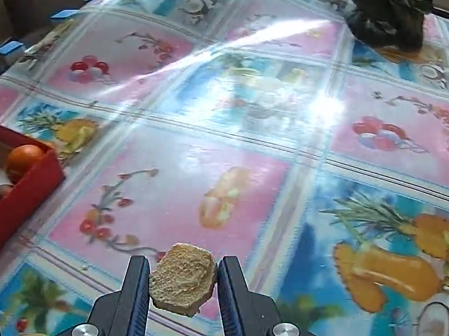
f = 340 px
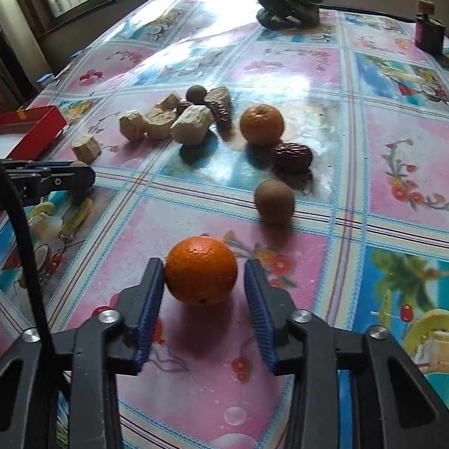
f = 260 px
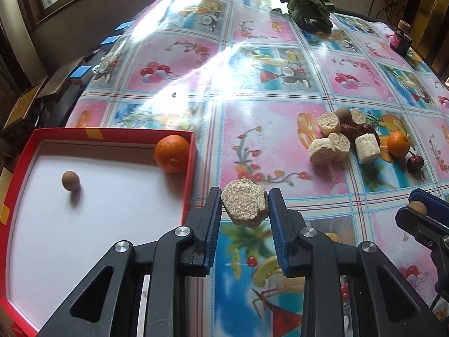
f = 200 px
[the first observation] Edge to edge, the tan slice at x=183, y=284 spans 2.2 cm.
